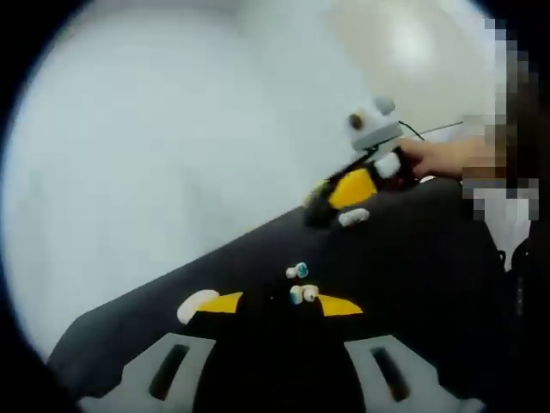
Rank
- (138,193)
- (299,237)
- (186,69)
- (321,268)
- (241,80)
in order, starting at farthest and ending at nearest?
(241,80), (186,69), (138,193), (299,237), (321,268)

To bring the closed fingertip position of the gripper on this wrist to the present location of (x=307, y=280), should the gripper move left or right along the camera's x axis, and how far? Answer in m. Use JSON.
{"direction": "right", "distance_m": 0.034}

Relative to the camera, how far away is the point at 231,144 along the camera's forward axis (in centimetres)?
69.8

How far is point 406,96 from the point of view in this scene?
458 millimetres

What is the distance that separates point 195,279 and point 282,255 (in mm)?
197

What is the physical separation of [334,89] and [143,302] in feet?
3.19

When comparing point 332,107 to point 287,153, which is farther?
point 287,153

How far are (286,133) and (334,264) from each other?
83.1 cm

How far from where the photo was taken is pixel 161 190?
0.51 meters

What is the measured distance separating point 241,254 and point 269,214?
0.39 m

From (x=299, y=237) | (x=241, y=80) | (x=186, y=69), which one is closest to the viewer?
(x=299, y=237)

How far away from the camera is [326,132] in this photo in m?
0.75

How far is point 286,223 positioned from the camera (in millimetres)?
596

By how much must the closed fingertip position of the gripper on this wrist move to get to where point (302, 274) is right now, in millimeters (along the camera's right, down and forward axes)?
(30, 23, 84)

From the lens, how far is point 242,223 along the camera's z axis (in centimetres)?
70.0

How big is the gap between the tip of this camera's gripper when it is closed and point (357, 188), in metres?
0.11

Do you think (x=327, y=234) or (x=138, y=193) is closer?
(x=327, y=234)

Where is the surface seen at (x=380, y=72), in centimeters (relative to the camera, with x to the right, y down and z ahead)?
(39.8, -55.4, 47.7)

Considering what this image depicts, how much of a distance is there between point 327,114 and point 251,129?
1.164ft

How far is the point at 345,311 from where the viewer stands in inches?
3.38

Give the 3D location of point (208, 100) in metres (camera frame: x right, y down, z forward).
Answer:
(-0.310, -0.485, 0.635)

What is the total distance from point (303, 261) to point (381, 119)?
0.22m

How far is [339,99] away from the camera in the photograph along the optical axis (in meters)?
0.65

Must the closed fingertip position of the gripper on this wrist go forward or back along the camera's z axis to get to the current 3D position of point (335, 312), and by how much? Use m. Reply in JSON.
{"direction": "back", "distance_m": 0.039}

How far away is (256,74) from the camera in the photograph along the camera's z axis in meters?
0.82

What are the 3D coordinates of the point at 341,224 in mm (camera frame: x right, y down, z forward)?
(124, 25, 354)

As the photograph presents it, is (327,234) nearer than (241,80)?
Yes
